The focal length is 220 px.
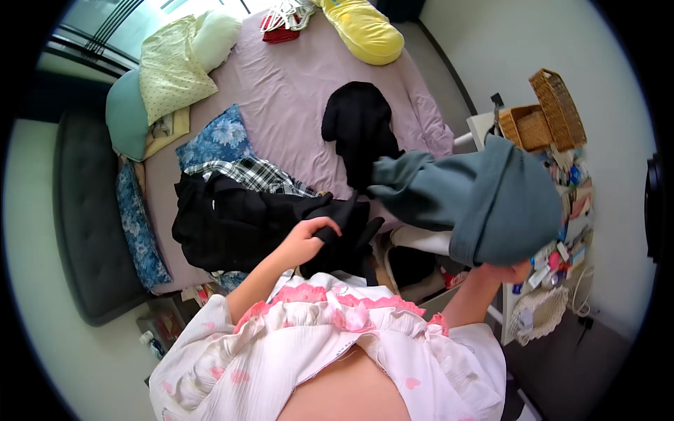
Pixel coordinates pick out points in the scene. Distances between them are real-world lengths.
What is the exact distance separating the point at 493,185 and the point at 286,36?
3.599 ft

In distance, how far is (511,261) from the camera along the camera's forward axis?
0.18m

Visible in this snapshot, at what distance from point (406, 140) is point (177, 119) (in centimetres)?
113.6

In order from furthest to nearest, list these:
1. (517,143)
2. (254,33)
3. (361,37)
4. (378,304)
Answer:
1. (254,33)
2. (361,37)
3. (517,143)
4. (378,304)

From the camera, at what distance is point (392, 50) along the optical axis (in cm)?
73.1

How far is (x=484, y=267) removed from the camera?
0.25m

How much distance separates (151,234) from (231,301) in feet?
3.42

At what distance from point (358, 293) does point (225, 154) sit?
0.77m

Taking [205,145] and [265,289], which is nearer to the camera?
[265,289]

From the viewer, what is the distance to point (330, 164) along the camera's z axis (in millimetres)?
888

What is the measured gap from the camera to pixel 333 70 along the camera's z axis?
849mm

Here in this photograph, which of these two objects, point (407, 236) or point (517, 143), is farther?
point (407, 236)

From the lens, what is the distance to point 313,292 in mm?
260

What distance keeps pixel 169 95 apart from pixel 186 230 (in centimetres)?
63.2

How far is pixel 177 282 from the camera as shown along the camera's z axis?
3.097 ft

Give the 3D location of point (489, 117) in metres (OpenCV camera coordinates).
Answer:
(0.531, -0.311, 0.543)

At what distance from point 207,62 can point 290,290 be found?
1.18 meters

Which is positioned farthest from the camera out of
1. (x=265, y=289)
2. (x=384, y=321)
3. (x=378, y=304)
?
(x=265, y=289)

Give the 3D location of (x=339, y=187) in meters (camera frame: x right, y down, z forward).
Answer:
(0.025, -0.087, 0.894)

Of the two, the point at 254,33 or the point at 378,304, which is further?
the point at 254,33

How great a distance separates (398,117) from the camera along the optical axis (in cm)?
86.8

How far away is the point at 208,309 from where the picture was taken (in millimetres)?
263

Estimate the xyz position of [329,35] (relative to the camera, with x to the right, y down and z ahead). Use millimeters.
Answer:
(-16, -852, 814)
